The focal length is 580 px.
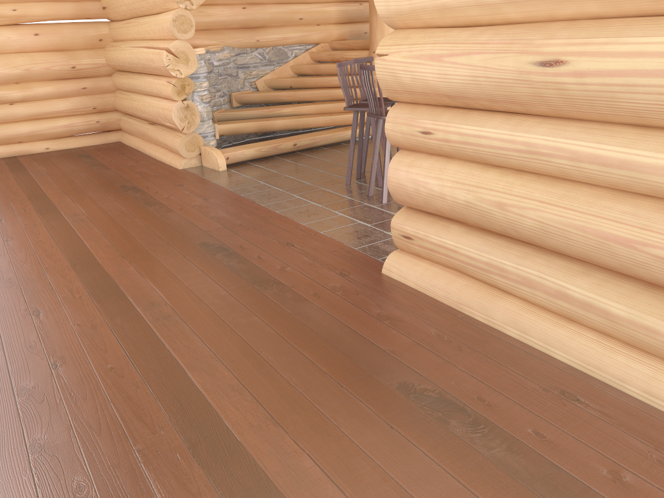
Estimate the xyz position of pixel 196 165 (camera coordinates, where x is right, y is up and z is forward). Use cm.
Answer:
(-185, 113, 783)

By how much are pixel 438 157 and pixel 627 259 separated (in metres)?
1.36

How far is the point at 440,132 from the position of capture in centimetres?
342

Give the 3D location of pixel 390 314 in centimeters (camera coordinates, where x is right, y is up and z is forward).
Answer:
(36, -40, 353)

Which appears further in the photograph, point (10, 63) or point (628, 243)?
point (10, 63)

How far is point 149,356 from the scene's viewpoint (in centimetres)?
322

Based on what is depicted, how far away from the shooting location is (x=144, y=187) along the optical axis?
6.87 meters

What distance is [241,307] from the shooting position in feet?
12.2

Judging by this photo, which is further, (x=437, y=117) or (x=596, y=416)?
(x=437, y=117)

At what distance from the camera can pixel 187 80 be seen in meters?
7.43

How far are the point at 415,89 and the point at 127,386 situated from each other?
2360mm

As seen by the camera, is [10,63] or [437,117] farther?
[10,63]

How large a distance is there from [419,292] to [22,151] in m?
8.09

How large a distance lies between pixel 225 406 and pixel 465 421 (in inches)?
44.0

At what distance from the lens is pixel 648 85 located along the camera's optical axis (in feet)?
7.60

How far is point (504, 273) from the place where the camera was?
3259 millimetres

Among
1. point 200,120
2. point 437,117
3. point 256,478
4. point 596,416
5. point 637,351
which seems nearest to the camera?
point 256,478

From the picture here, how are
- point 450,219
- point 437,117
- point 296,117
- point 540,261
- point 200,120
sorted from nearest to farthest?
1. point 540,261
2. point 437,117
3. point 450,219
4. point 200,120
5. point 296,117

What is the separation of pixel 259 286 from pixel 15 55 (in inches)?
291

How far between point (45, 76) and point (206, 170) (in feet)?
12.5

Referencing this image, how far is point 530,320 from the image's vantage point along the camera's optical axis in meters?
3.13

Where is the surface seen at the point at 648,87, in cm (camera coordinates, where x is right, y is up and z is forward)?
(128, 65, 232)

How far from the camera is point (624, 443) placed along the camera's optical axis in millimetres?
2368
